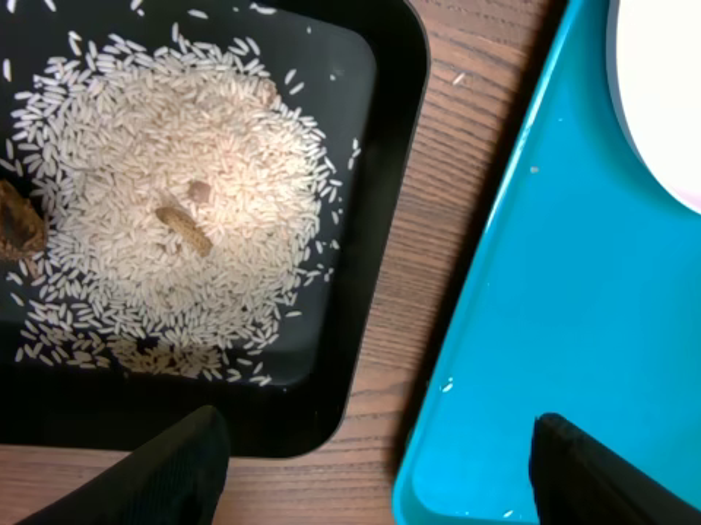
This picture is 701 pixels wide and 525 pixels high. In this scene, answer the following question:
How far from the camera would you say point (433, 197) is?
8.70 inches

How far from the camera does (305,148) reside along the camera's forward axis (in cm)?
20.1

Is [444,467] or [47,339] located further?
[444,467]

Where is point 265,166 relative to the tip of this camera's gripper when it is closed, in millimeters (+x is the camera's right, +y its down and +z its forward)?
(-40, -74, 104)

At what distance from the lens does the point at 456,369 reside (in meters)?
0.25

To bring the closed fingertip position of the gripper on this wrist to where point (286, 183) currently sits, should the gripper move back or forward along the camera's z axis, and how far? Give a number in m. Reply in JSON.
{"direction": "forward", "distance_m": 0.108}

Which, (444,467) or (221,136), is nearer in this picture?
(221,136)

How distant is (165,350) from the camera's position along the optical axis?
0.727 ft

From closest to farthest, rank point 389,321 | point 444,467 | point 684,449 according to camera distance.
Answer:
1. point 389,321
2. point 444,467
3. point 684,449

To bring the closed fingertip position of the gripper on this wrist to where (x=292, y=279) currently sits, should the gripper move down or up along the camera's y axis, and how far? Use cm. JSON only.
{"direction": "up", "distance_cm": 2.6}

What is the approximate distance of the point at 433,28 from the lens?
197 mm

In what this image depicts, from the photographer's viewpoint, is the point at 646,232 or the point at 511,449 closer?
the point at 646,232

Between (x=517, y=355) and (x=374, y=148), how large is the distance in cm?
13.8

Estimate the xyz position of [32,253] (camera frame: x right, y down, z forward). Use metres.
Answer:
(-0.121, -0.004, 0.187)

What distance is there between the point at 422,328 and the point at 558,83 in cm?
13.4

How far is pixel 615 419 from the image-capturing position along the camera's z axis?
27.7 cm

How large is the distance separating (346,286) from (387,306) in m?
0.03

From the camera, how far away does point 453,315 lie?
0.23 meters

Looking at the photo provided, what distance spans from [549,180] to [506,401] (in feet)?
0.41

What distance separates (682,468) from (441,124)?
28.3cm

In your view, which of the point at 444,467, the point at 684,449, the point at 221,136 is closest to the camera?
the point at 221,136

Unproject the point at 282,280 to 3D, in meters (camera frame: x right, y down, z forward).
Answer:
(-0.030, 0.008, 0.218)

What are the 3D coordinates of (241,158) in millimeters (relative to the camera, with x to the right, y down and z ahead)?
(-44, -42, 196)

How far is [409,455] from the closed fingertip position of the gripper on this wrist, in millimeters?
172

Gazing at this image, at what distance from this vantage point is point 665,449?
11.48 inches

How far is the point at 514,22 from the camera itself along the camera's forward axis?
0.661 ft

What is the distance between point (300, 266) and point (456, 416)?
0.12m
